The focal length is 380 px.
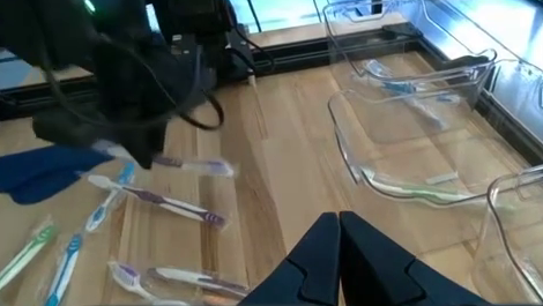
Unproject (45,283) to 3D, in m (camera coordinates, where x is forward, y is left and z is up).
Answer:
(0.393, 0.225, -0.131)

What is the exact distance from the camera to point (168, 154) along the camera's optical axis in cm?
53.3

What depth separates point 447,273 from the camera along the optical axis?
0.341 metres

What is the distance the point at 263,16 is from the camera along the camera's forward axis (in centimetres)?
299.6

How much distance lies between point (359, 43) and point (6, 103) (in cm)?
60.1

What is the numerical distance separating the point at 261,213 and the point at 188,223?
82 millimetres

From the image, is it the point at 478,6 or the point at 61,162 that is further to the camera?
the point at 478,6

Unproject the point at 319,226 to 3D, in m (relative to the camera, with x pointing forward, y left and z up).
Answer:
(0.091, -0.012, -0.018)

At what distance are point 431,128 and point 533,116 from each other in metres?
0.125

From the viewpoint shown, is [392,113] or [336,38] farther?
[336,38]

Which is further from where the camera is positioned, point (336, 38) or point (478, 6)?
point (478, 6)

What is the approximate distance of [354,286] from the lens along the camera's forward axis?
82mm

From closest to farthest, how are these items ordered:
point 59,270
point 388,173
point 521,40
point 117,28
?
point 117,28
point 59,270
point 388,173
point 521,40

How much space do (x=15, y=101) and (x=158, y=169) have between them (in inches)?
12.90

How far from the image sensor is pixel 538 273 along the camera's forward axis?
1.071 feet

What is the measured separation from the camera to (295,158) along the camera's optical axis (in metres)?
0.493

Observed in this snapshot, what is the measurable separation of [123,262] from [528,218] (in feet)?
1.413

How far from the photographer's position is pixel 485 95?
20.32 inches

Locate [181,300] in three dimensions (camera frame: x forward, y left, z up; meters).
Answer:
(0.357, 0.083, -0.139)

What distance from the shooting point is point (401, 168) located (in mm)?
458

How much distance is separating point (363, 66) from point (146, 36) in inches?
15.84

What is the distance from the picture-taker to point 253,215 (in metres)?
0.429

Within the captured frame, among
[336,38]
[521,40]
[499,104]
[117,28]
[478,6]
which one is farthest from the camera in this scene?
[478,6]
